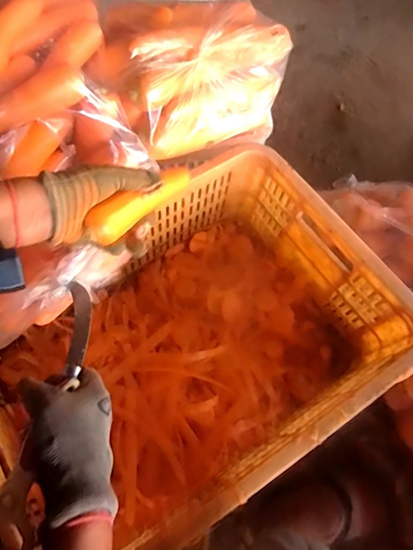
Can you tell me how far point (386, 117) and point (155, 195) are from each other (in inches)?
33.09

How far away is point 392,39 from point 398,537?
1112mm

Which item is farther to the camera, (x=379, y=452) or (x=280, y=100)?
(x=280, y=100)

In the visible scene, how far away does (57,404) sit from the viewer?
0.339m

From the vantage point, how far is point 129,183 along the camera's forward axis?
39.9 cm

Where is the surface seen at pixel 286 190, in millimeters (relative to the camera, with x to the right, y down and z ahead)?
(113, -125, 633)

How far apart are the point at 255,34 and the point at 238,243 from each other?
1.137 ft

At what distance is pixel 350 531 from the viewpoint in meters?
0.754

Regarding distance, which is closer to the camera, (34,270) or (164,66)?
(34,270)

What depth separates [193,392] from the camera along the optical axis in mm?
624

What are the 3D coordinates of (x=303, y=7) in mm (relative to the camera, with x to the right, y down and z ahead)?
(267, -746, 1168)

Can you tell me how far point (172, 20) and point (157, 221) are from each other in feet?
0.898

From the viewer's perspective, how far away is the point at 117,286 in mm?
733

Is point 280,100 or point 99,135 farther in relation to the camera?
point 280,100

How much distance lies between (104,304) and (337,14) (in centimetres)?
103.2

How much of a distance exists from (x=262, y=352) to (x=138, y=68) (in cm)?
46.9

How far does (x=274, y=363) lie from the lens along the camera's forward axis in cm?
73.3

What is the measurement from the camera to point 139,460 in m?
0.583

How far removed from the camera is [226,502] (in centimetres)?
46.5

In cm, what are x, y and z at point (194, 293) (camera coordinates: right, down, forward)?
(-2.4, 2.8, 72.9)

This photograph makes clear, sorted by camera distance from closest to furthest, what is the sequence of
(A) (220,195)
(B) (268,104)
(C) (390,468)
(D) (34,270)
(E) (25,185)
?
1. (E) (25,185)
2. (D) (34,270)
3. (B) (268,104)
4. (A) (220,195)
5. (C) (390,468)

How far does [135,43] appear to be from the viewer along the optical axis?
49.7 centimetres

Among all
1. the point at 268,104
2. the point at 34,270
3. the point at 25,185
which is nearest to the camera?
the point at 25,185
